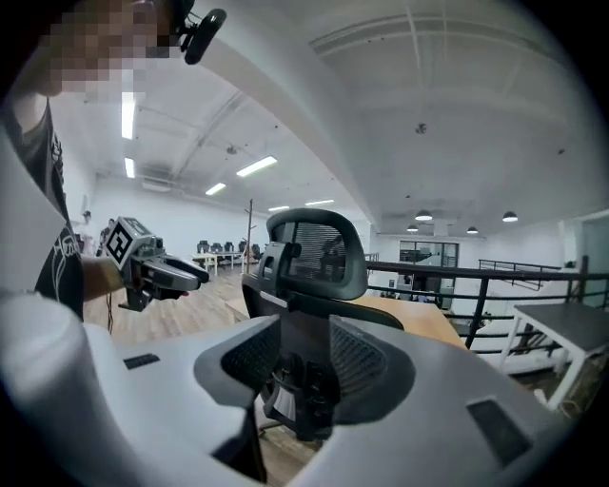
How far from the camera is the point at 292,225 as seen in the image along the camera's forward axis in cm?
33.8

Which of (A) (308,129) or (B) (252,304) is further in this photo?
(A) (308,129)

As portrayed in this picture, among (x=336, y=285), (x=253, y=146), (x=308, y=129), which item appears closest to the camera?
(x=336, y=285)

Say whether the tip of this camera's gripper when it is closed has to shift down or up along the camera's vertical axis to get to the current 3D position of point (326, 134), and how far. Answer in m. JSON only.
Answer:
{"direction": "up", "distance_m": 1.143}

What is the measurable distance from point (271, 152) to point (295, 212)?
3885 mm

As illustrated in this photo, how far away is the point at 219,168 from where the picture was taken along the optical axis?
12.928ft

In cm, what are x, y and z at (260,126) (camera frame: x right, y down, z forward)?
(-90.6, -241.2, 241.2)

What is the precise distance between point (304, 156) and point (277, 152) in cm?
70.6

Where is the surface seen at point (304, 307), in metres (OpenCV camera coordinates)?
(-0.001, 0.133, 0.285)

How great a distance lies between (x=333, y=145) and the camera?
1.357 metres

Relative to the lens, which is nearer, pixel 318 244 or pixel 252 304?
pixel 318 244

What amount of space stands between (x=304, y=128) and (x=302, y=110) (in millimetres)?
193

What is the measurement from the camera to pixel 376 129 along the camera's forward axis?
7.008 feet

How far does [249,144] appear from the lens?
9.681 feet

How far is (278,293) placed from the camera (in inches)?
11.88

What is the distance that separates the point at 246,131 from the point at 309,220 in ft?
11.335

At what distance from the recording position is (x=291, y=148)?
10.416 feet

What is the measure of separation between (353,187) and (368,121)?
1308mm

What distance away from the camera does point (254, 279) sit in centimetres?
44.0

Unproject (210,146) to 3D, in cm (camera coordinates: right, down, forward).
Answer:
(-232.4, -243.8, 279.1)

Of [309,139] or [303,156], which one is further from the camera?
[303,156]

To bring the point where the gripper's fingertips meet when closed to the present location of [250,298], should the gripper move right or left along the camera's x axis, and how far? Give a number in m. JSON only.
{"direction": "left", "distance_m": 0.196}

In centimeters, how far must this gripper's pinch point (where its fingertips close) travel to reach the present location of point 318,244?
21.9

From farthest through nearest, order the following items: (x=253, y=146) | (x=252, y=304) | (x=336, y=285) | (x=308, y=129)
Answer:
(x=253, y=146), (x=308, y=129), (x=252, y=304), (x=336, y=285)

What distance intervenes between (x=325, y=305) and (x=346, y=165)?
1933 millimetres

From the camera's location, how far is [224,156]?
3341 mm

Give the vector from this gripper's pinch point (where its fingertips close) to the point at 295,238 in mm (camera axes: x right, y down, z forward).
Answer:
(-14, -66, 232)
